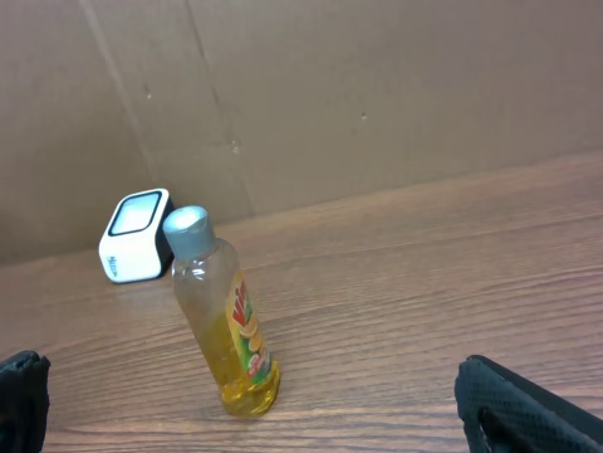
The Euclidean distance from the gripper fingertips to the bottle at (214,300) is 0.18 metres.
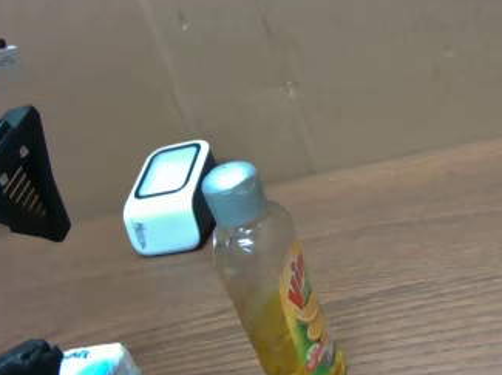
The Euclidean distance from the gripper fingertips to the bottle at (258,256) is 0.18 metres.
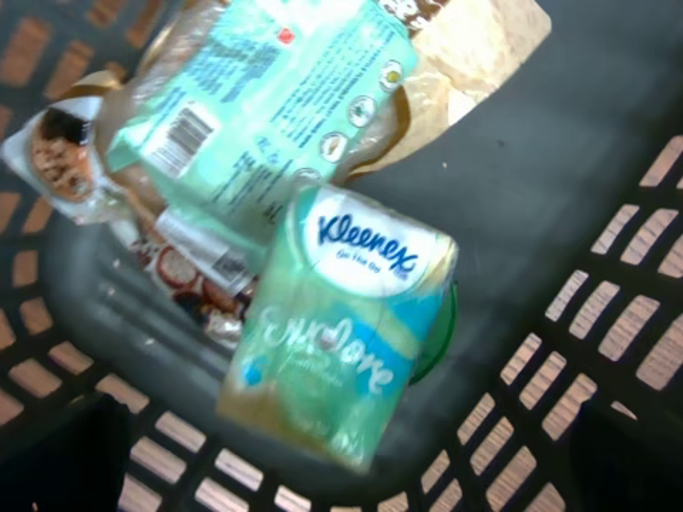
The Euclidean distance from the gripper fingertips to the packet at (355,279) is 0.04 metres.
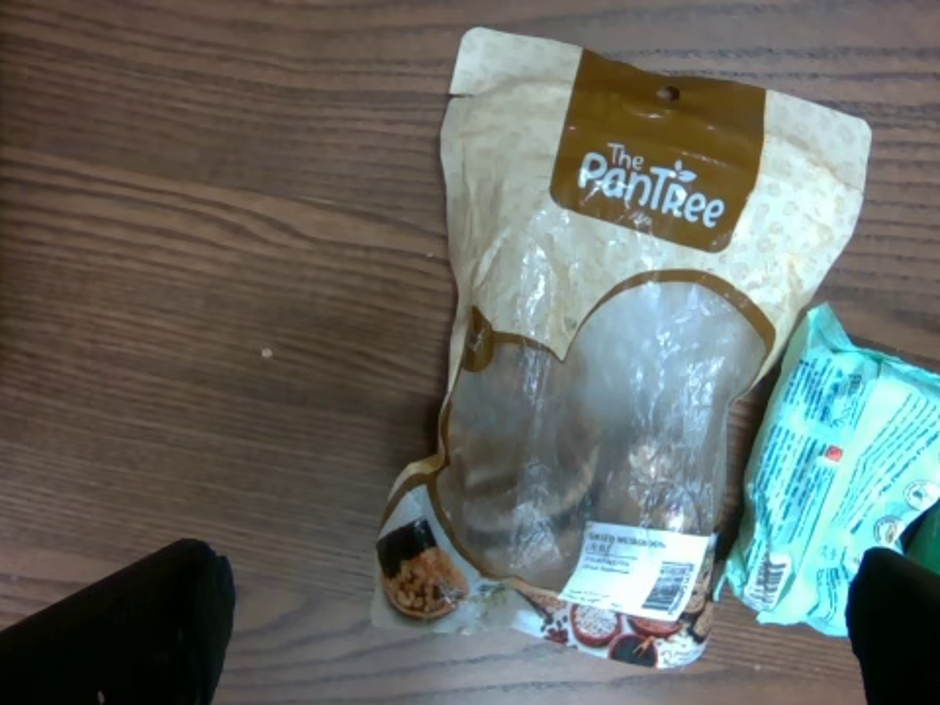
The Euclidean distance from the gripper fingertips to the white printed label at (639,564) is 0.15 metres.
